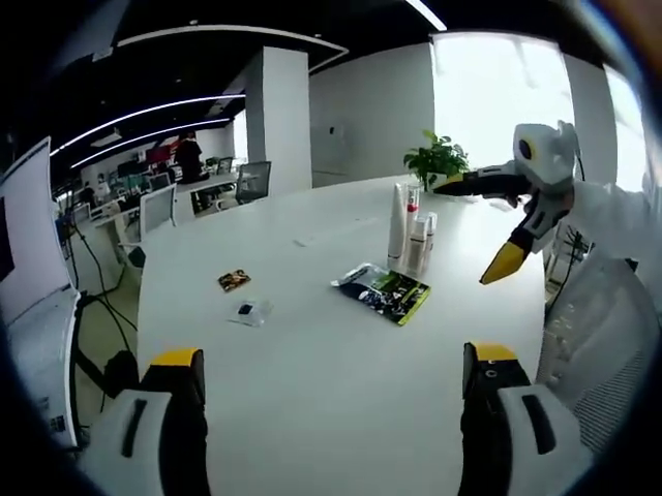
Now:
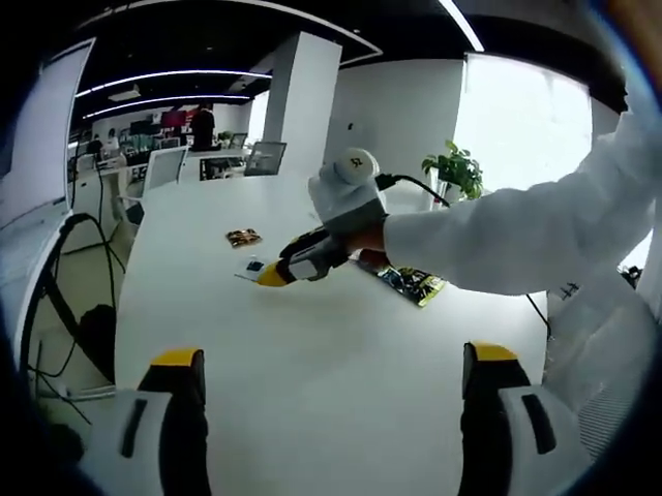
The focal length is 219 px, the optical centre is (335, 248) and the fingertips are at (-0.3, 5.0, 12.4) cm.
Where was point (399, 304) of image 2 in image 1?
[381, 325]
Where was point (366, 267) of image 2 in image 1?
[350, 291]
